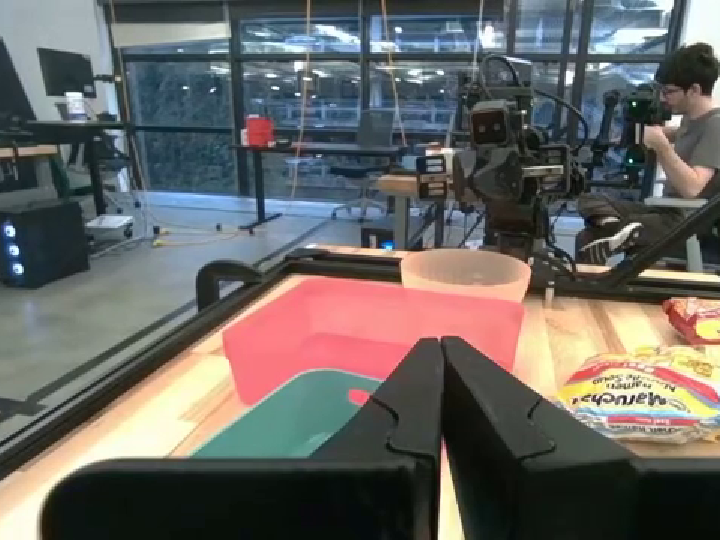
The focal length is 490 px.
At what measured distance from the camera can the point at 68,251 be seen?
3495 mm

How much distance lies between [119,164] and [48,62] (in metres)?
1.411

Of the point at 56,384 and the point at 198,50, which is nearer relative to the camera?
the point at 56,384

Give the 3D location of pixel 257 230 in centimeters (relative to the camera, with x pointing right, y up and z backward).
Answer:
(-95.5, 37.3, -467.8)

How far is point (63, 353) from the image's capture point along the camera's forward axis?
7.779 ft

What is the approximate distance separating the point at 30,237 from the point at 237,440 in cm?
354.2

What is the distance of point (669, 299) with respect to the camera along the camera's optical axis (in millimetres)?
602

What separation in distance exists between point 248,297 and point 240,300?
1.7cm

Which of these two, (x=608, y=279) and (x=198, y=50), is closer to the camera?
(x=608, y=279)

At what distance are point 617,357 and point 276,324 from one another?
33.5 centimetres

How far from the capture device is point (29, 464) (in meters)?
0.383

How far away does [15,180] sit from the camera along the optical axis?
3.574m

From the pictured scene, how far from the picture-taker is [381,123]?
4513 mm

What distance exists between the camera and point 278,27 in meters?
4.735

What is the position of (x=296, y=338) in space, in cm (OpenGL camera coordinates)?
(-7.0, -7.7, -55.4)

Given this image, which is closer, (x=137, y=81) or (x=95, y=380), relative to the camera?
(x=95, y=380)

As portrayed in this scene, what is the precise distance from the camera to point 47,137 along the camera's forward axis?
3.720 metres

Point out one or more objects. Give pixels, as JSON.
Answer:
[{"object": "person", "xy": [690, 126]}]
